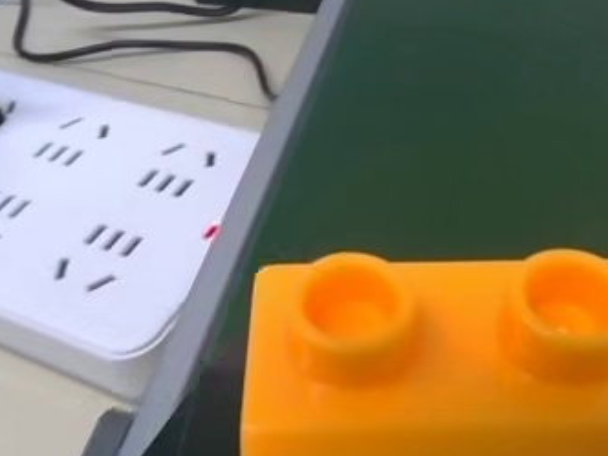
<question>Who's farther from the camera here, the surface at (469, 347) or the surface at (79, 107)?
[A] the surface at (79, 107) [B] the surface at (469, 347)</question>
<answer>A</answer>
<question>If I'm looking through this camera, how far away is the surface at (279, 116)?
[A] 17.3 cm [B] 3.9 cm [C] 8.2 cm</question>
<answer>A</answer>
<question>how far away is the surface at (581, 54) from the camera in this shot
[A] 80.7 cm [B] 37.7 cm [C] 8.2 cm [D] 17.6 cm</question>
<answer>D</answer>
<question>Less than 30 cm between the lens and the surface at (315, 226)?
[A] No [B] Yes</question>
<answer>B</answer>
